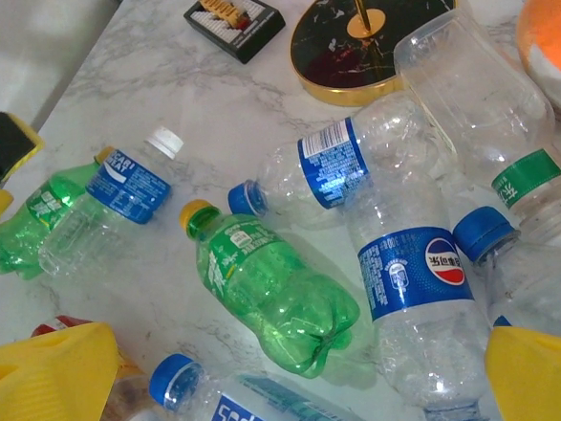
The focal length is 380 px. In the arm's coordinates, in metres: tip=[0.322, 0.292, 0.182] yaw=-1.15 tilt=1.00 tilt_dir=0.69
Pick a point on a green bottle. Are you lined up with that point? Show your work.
Green bottle: at (281, 288)
Where the gripper would land if lowered vertically: (396, 380)
Error right in the picture: about -0.059 m
Error up in the picture: about 0.050 m
Picture right, in the arm's axes = (cos(yaw), sin(yaw)) = (cos(-1.15), sin(-1.15)) = (0.408, -0.913)
Picture up, in the arm's axes = (-sin(yaw), cos(yaw)) = (0.913, 0.408)
Move = error right * picture right + error up * picture up = -0.059 * (0.408, -0.913) + 0.050 * (0.913, 0.408) = (0.022, 0.074) m
Goal = tip + move = (0.322, 0.292) + (0.022, 0.074) = (0.344, 0.366) m
Length of the move = sqrt(0.022^2 + 0.074^2) = 0.077 m
Lined up (within 0.02 m)? 0.077 >= 0.02, so no
